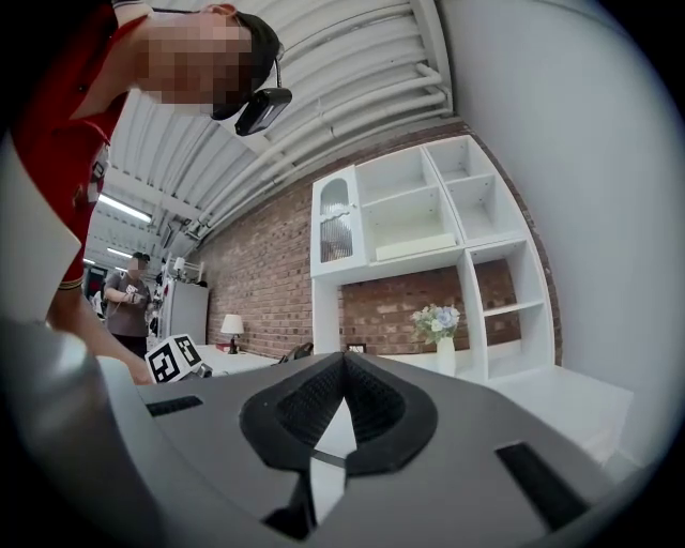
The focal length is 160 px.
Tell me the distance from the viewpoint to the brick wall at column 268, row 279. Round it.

The z-distance from the camera to the brick wall at column 268, row 279 is 1.45 m.

